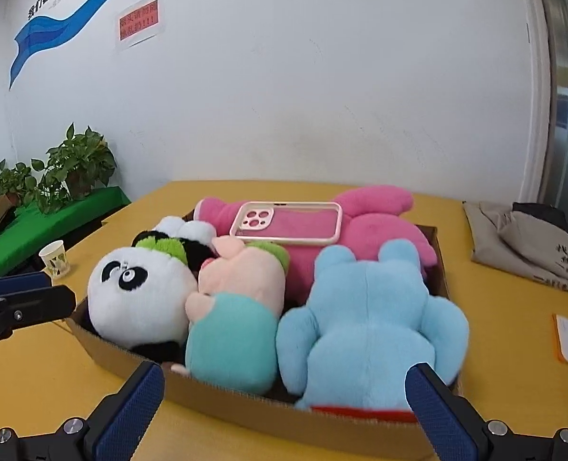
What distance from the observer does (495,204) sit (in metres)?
0.683

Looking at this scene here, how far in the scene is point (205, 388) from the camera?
0.211 m

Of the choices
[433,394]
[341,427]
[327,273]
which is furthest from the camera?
[327,273]

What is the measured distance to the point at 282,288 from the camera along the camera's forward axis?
0.313 m

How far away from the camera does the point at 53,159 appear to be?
1027mm

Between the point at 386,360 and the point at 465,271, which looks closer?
the point at 386,360

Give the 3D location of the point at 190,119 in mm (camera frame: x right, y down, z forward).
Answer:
(-338, -423, 1000)

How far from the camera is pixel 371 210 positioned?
40.2 cm

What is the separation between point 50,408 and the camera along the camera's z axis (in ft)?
0.771

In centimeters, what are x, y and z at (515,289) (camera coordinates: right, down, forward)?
(42.4, 8.7, 40.7)

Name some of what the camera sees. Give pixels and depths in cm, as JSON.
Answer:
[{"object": "grey cloth bag", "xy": [526, 246], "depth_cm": 46.2}]

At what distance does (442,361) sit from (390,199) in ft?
0.837

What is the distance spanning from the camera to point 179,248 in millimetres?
342

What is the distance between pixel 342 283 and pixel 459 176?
755 mm

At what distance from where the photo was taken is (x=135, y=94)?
1.016m

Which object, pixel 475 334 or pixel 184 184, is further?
pixel 184 184

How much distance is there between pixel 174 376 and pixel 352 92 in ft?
2.793

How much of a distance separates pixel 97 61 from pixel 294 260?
1359 mm
